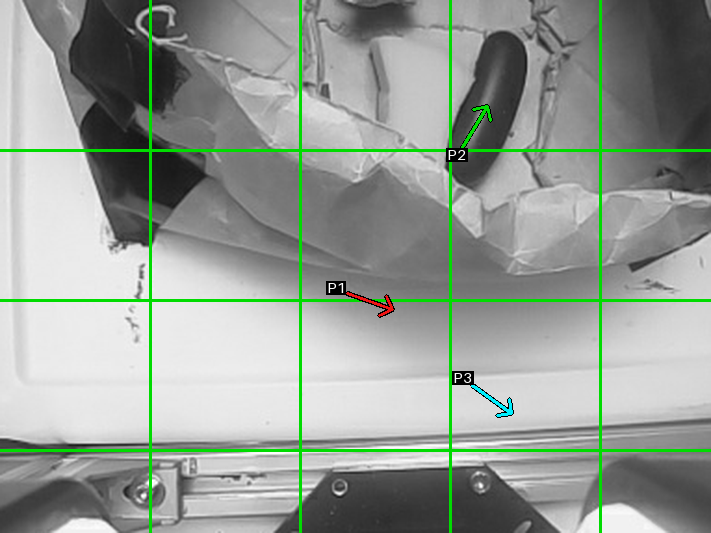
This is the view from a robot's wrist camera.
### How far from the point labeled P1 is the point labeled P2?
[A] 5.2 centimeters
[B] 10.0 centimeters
[B] 10.0 centimeters

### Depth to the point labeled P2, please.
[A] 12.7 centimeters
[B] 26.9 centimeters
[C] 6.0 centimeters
[B] 26.9 centimeters

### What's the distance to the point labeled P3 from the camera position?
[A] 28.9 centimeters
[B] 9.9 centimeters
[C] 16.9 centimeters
[A] 28.9 centimeters

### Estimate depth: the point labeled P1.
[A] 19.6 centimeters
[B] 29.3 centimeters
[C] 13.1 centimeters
[B] 29.3 centimeters

